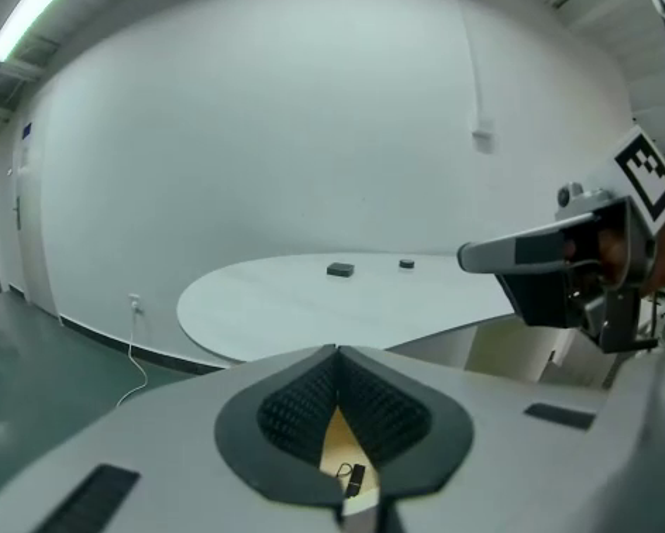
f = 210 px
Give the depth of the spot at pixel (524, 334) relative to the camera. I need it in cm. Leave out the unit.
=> 48.2
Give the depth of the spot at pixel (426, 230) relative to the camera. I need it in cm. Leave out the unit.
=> 83.6
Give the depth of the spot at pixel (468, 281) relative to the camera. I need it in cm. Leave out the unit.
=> 55.0
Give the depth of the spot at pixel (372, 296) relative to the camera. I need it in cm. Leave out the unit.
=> 46.0
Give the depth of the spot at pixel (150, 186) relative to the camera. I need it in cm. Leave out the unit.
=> 81.4
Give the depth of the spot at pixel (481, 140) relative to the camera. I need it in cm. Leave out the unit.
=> 72.2
